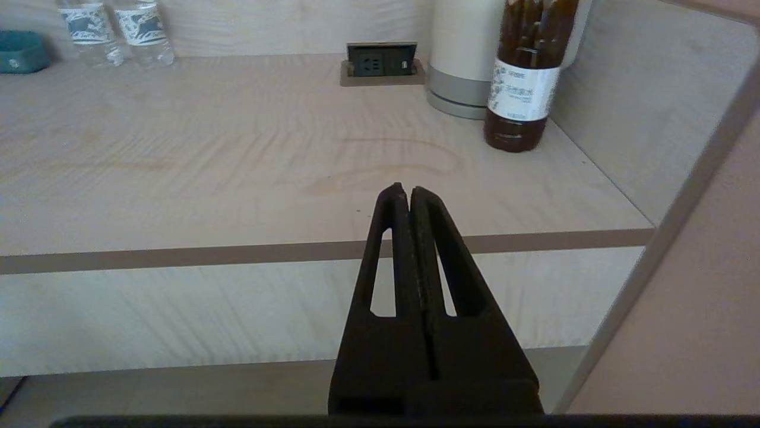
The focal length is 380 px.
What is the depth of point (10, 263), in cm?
29.3
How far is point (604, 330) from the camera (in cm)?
39.1
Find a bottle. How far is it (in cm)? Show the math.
Position in the image: (537, 21)
Endpoints: (494, 65), (558, 79)
Size in pixels = √((558 − 494)² + (79 − 65)²) = 66 px
Physical size ≈ 5.9 cm
Depth = focal length × physical size / size in pixels = 380 × 5.9 / 66 = 34.0 cm
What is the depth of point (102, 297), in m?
0.315
